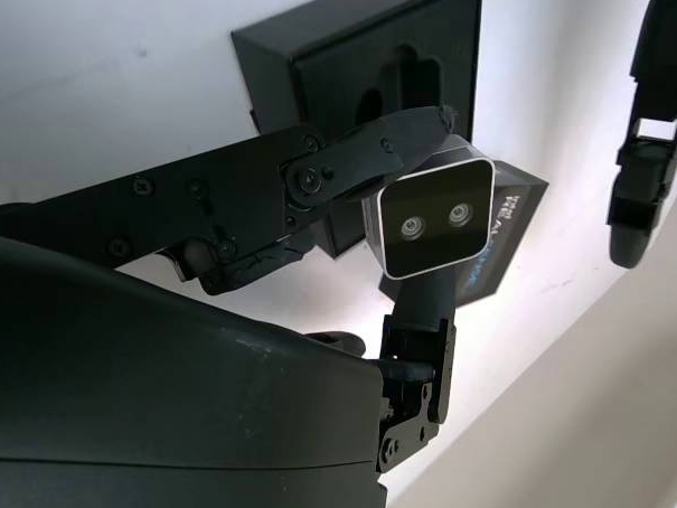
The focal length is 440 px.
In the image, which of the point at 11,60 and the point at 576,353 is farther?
the point at 576,353

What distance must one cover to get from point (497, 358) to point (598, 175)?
0.249 meters

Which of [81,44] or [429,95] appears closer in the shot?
[81,44]

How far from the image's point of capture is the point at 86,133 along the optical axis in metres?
0.137

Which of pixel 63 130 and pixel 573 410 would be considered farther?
pixel 573 410

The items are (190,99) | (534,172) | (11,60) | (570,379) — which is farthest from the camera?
(570,379)

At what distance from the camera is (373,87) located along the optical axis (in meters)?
0.147

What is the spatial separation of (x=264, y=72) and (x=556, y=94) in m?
0.238

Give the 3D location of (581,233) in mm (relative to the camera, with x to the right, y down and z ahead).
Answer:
(275, -23, 487)

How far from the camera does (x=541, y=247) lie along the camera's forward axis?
0.433 metres

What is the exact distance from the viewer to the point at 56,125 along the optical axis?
13.2 cm

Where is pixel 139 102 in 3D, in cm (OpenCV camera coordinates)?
(-6.3, -4.8, 14.1)

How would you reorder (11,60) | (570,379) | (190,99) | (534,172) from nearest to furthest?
(11,60) < (190,99) < (534,172) < (570,379)

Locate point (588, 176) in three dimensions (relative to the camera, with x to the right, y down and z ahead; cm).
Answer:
(23.6, -7.4, 40.6)

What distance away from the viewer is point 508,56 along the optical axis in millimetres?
244

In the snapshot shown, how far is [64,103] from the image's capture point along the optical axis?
13.0 centimetres

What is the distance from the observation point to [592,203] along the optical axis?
0.453 metres

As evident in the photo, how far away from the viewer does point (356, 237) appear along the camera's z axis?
18.3 cm

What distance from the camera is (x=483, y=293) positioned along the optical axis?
0.298m

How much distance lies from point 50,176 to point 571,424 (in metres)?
0.910

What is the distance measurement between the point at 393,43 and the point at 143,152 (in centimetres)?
9.1

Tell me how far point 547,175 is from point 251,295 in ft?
0.874

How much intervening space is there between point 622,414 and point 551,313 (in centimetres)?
40.4
